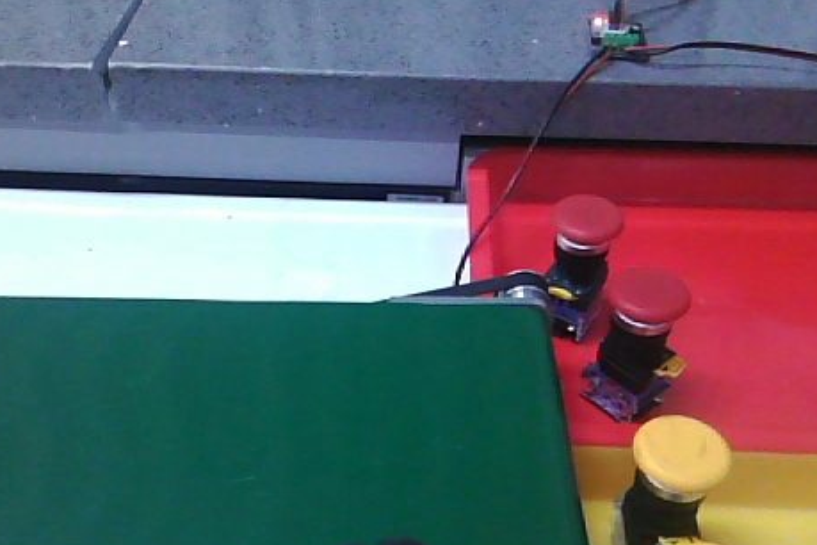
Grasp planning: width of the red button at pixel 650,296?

approximately 3.6 cm

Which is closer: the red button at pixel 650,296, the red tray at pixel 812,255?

the red button

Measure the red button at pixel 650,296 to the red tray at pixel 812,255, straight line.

approximately 20.8 cm

